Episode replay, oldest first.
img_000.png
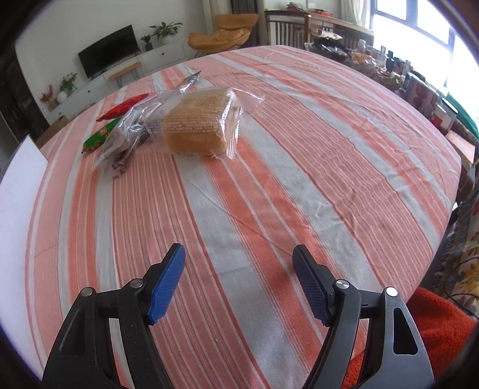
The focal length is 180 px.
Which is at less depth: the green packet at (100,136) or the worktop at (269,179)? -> The worktop
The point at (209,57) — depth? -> 45.7 cm
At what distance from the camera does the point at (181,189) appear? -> 16.8 cm
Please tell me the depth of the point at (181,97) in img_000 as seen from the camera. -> 17.3 cm
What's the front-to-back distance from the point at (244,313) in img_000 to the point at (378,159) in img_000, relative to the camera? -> 5.9 cm
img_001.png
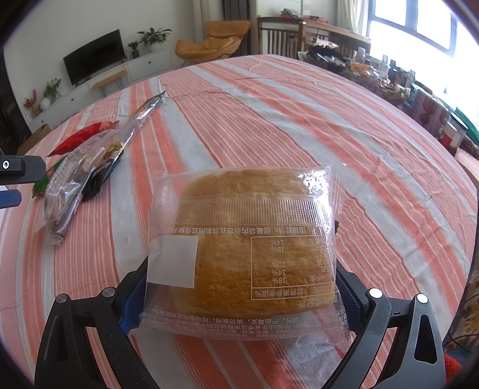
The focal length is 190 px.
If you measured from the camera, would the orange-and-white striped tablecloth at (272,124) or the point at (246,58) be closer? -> The orange-and-white striped tablecloth at (272,124)
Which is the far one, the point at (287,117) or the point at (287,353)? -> The point at (287,117)
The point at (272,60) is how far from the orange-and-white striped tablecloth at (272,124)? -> 39.1 cm
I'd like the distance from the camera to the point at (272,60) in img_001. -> 44.9 cm
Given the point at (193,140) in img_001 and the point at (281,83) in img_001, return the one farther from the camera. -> The point at (281,83) in img_001
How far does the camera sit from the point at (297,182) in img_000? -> 15.9 cm
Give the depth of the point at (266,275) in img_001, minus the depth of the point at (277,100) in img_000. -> -17.7 cm
